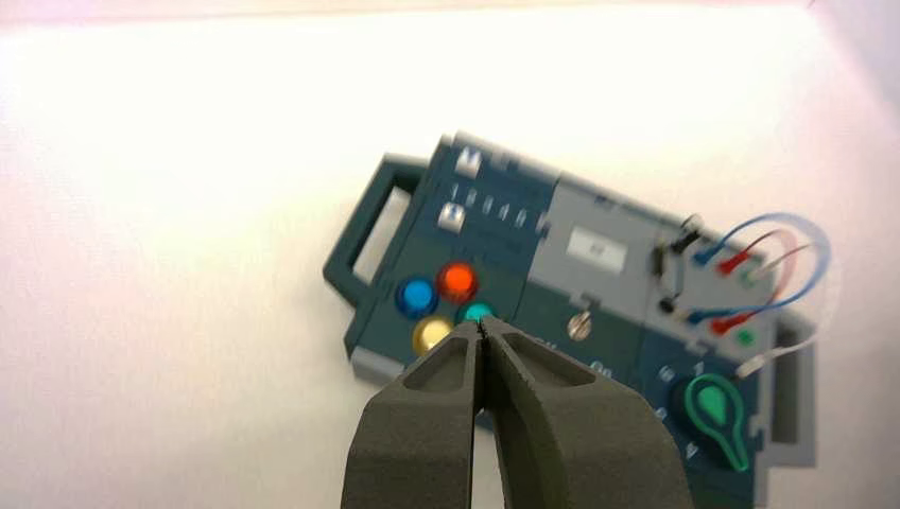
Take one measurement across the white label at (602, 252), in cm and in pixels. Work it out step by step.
True span: about 5.0 cm
Opposite edges: (570, 239), (624, 261)
Span in pixels = sqrt((624 - 570)^2 + (261 - 239)^2) = 58 px
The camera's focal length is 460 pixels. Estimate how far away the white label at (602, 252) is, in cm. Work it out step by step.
Distance = focal length * true span / span in pixels = 460 * 5.0 / 58 = 39.7 cm
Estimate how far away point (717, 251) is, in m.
0.41
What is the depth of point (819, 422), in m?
0.45
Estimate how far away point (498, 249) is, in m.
0.38
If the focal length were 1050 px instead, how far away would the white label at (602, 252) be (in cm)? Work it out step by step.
Distance = focal length * true span / span in pixels = 1050 * 5.0 / 58 = 90.5 cm
